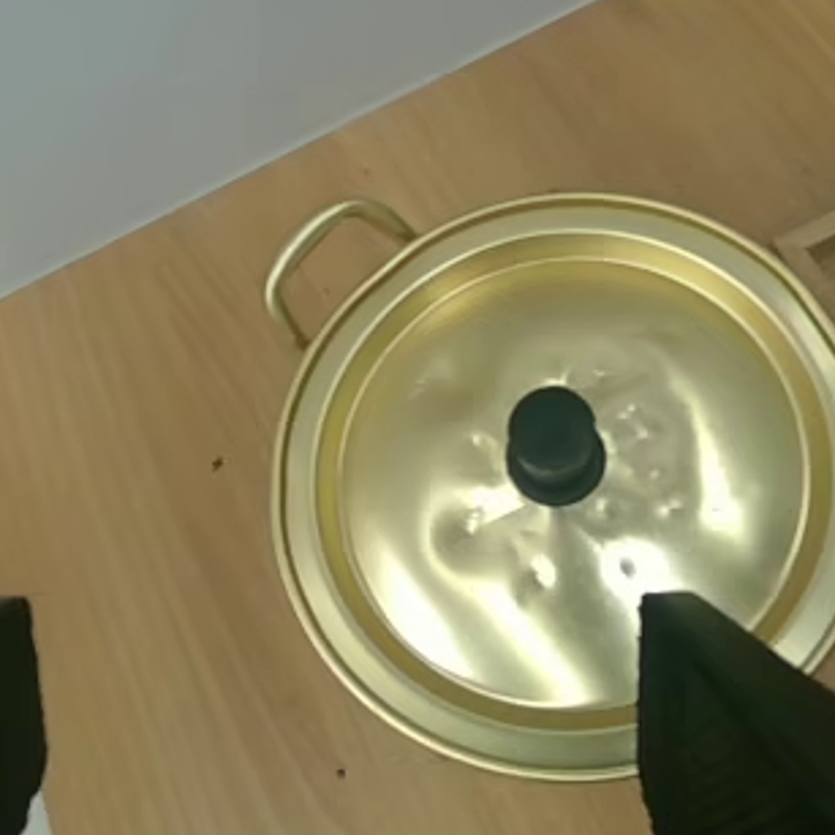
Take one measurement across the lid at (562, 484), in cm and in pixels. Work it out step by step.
Actual span: about 16.8 cm
Endpoints: (305, 630), (833, 331)
Span in the image = sqrt((833 - 305)^2 + (630 - 331)^2) = 607 px
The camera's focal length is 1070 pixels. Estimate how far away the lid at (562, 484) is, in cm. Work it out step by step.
Distance = focal length * actual span / span in the image = 1070 * 16.8 / 607 = 29.6 cm
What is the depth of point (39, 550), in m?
0.398
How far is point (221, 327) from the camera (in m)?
0.422
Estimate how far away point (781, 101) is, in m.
0.413
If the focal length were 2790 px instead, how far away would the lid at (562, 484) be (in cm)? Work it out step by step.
Distance = focal length * actual span / span in the image = 2790 * 16.8 / 607 = 77.2 cm
